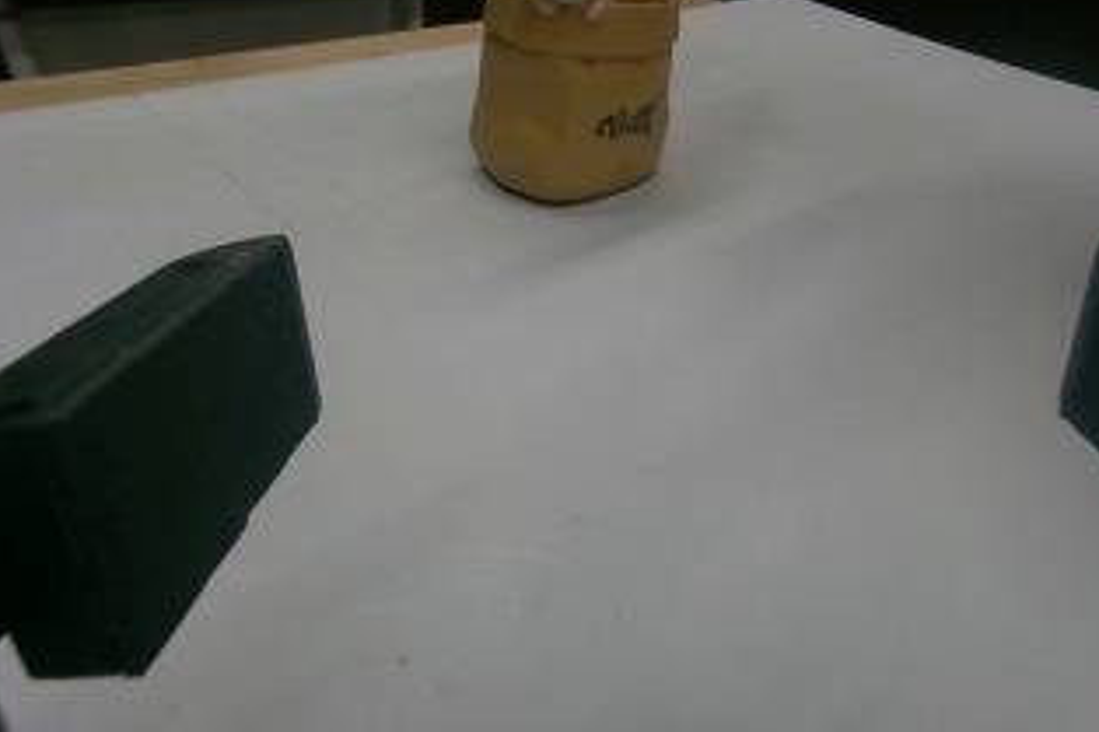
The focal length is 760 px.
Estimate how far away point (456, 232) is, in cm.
28.3
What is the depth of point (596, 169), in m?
0.305
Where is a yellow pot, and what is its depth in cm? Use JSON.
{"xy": [572, 117], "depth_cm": 29.0}
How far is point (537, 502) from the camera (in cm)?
18.3
